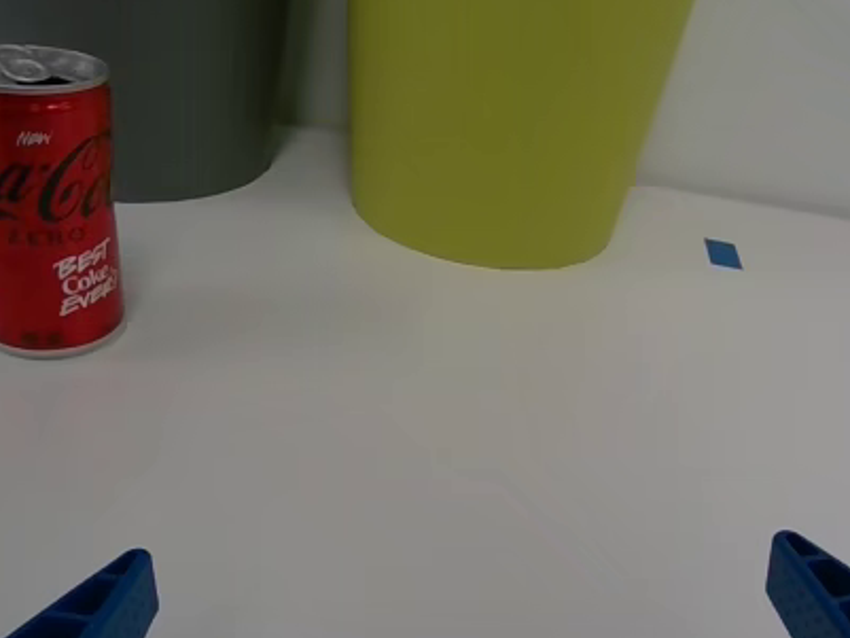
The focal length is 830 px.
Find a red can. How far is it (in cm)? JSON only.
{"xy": [32, 149], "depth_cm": 27.1}
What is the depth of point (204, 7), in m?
0.405
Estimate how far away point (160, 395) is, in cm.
30.6
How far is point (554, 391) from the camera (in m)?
0.347
